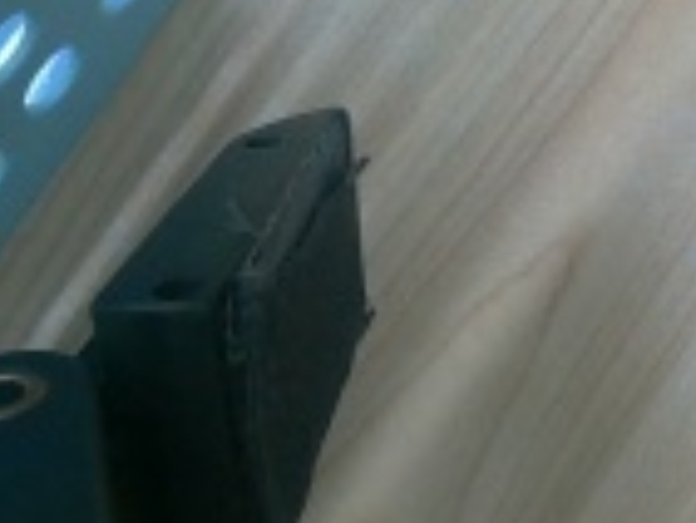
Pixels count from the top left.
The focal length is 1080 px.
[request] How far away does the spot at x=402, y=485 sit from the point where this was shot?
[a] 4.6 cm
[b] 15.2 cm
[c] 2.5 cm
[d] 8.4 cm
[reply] [b] 15.2 cm
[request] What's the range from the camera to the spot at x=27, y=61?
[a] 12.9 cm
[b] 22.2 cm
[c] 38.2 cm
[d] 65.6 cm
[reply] [a] 12.9 cm
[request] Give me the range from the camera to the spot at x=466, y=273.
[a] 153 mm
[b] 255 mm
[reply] [a] 153 mm
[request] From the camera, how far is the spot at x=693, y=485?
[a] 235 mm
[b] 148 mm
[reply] [b] 148 mm
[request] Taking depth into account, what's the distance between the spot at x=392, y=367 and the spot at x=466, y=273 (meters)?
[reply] 0.017 m
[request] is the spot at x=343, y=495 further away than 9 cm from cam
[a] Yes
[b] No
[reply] [a] Yes
